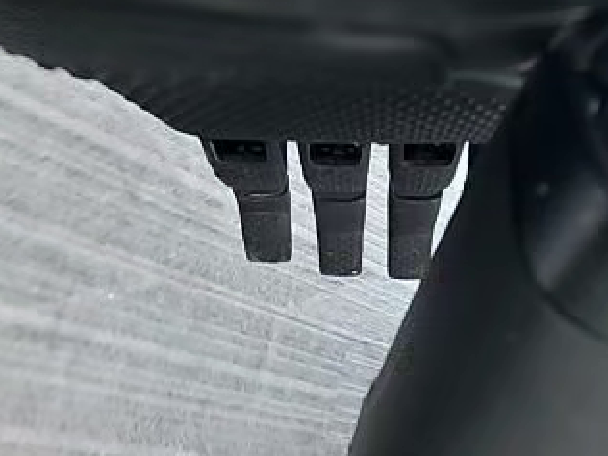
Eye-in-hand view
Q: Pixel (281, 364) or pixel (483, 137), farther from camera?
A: pixel (281, 364)
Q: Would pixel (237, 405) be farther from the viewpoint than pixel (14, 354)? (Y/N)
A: Y
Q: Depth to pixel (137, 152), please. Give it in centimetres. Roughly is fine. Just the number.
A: 66
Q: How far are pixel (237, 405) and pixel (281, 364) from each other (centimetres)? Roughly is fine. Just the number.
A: 8
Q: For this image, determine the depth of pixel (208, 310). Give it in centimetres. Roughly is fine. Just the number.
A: 69
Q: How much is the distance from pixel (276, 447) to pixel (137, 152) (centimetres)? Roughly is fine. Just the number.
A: 39
